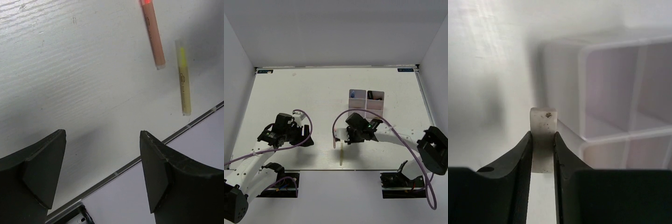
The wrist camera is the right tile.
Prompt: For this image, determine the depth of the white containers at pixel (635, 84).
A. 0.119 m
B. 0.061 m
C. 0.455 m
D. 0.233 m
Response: D

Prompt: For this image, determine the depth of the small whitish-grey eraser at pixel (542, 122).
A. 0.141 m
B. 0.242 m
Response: A

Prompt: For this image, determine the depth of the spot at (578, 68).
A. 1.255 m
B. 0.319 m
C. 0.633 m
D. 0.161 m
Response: D

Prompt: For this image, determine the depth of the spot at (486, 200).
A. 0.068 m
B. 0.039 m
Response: B

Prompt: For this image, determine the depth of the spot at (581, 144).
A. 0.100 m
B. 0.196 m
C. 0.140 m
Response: B

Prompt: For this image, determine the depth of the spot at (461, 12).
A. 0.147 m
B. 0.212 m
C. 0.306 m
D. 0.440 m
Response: A

